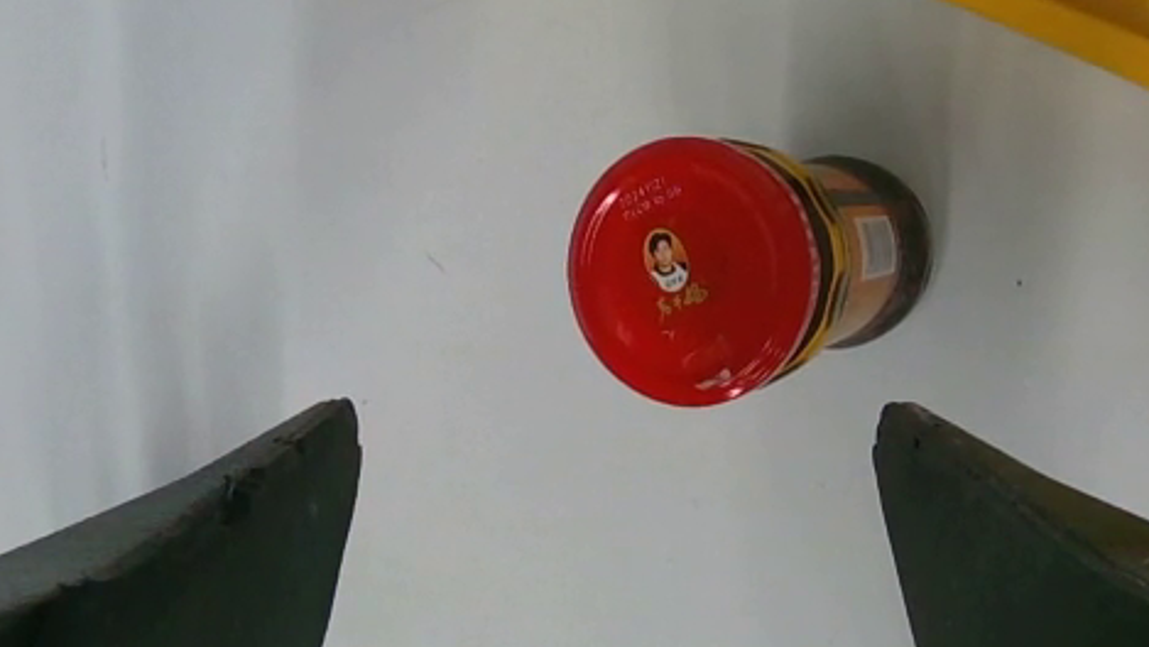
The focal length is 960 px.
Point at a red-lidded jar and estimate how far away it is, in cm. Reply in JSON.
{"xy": [723, 258], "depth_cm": 22.5}
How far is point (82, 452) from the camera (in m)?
0.613
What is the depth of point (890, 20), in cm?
33.2
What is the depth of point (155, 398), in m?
0.567
